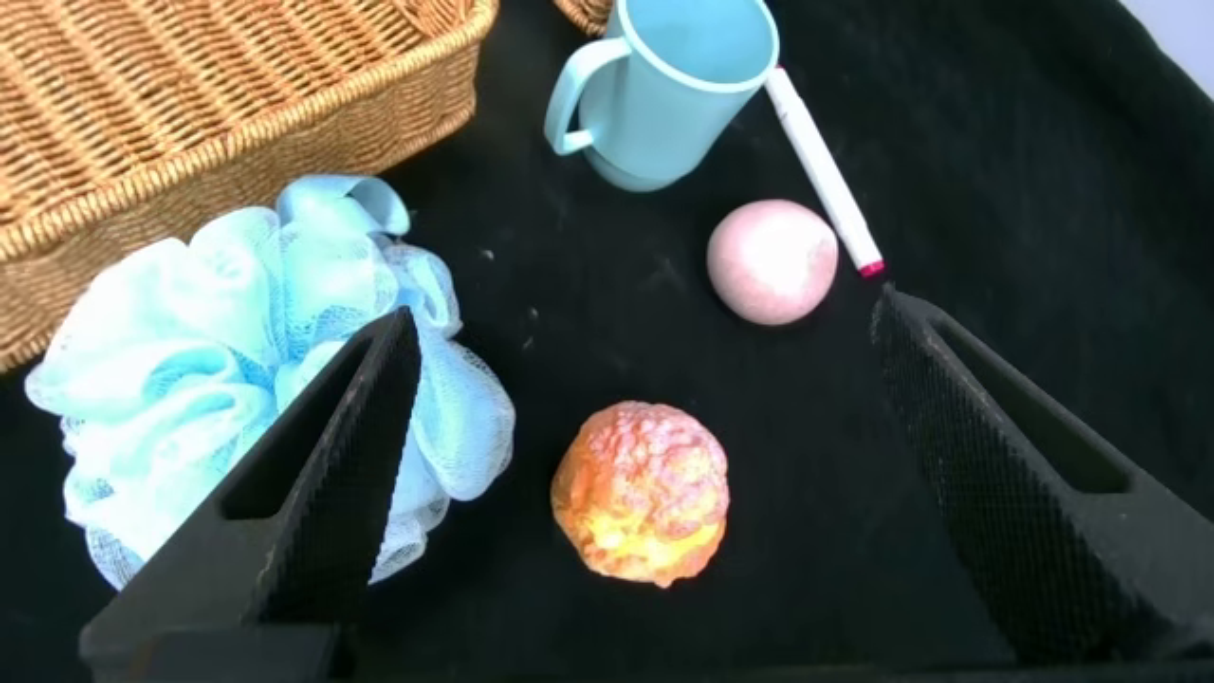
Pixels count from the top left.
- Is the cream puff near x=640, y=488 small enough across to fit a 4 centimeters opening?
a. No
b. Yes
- a.
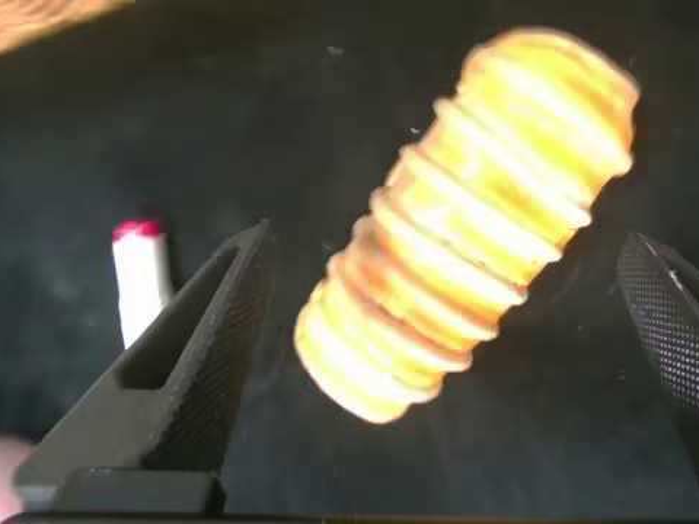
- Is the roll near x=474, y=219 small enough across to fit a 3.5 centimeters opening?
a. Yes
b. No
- b.
